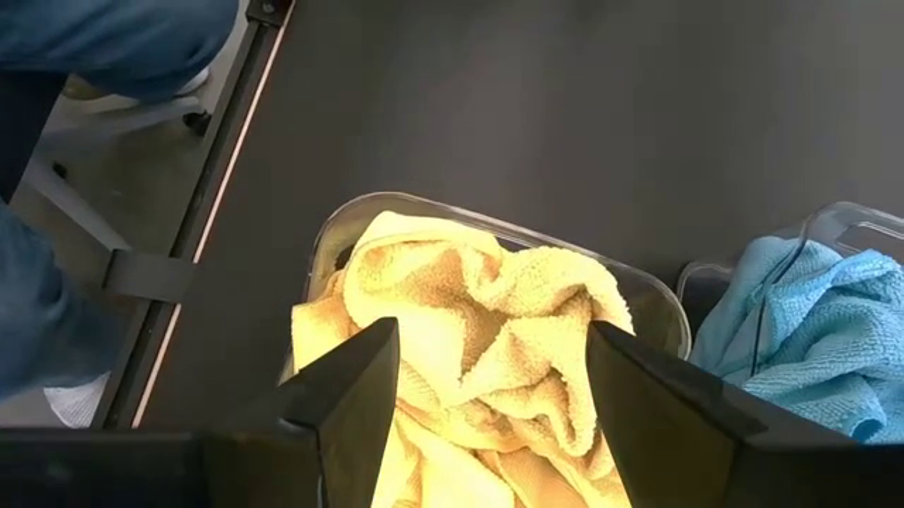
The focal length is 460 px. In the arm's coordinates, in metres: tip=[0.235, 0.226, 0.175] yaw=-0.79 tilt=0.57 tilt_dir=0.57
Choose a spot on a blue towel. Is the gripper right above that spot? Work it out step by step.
Blue towel: pixel (829, 373)
Where the gripper would land: (468, 338)
Offset right in the image: about 0.161 m
Offset up in the image: about -0.013 m
Image right, in the arm's axes = (cos(yaw), sin(yaw)) = (cos(-0.79), sin(-0.79)) = (0.704, -0.710)
Image up, in the arm's axes = (-sin(yaw), cos(yaw)) = (0.710, 0.704)
Move = offset right * image right + offset up * image up = 0.161 * (0.704, -0.710) + (-0.013) * (0.710, 0.704) = (0.104, -0.123) m
New position = tip + move = (0.235, 0.226) + (0.104, -0.123) = (0.339, 0.103) m
Distance to move = sqrt(0.104^2 + (-0.123)^2) = 0.161 m
Lined up (within 0.02 m)? 0.161 >= 0.02, so no
